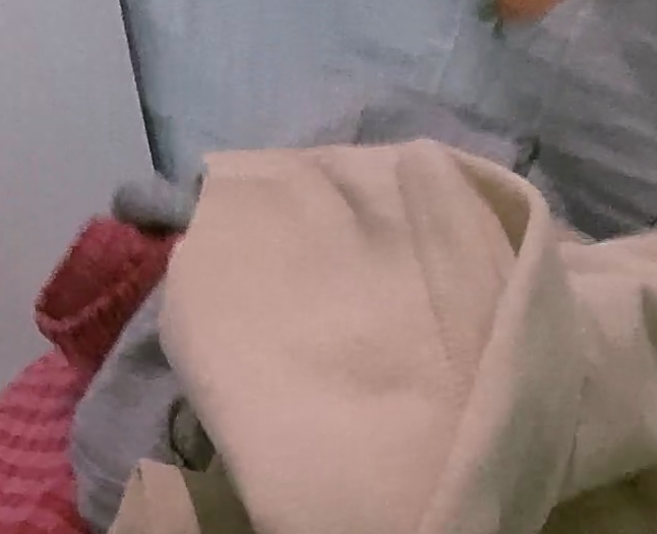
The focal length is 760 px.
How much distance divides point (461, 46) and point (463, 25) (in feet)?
0.05

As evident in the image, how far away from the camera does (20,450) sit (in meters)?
0.29

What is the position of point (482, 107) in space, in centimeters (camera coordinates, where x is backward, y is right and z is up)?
(-51.2, 10.5, 11.4)

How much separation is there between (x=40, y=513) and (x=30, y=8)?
1.150ft

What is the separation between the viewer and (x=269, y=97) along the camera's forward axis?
21.82 inches

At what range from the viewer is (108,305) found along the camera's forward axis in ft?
0.93

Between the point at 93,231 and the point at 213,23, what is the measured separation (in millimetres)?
277

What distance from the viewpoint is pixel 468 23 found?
492 mm

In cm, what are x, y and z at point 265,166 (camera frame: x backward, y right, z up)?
(-22.6, -1.9, 3.1)

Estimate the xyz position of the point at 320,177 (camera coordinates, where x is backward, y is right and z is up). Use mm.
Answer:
(-220, -2, 26)

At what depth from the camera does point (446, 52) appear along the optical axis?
1.661 feet

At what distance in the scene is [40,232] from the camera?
48.5 cm

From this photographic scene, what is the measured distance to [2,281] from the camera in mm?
461

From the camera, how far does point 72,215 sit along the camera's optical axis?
51.0 centimetres

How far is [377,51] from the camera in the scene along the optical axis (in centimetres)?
52.4
